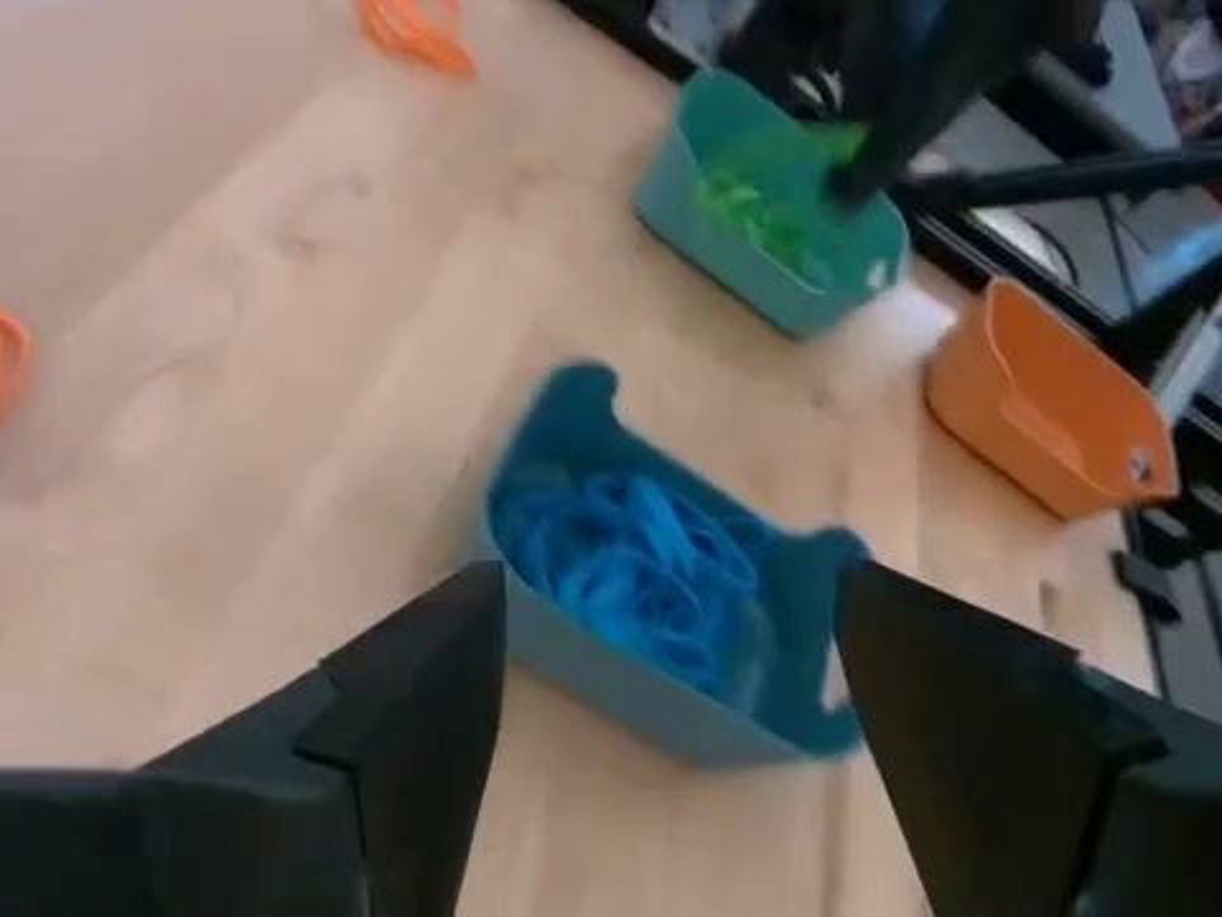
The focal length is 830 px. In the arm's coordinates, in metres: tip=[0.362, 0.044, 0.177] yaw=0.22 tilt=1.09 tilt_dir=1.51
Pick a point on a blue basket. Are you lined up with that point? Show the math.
Blue basket: pixel (571, 436)
Spot straight below the gripper: (336, 876)
Gap right in the picture ≈ 0.052 m
Gap up in the picture ≈ 0.159 m
Picture right, in the arm's axes = (cos(yaw), sin(yaw)) = (cos(0.22), sin(0.22)) = (0.976, 0.218)
Picture up, in the arm's axes = (-sin(yaw), cos(yaw)) = (-0.218, 0.976)
Move = gap right × picture right + gap up × picture up = 0.052 × (0.976, 0.218) + 0.159 × (-0.218, 0.976) = (0.016, 0.167) m
Target = tip + move = (0.362, 0.044) + (0.016, 0.167) = (0.378, 0.211) m
Distance to move = √(0.016² + 0.167²) = 0.168 m
Lined up (within 0.02 m)? 0.168 ≥ 0.02, so no
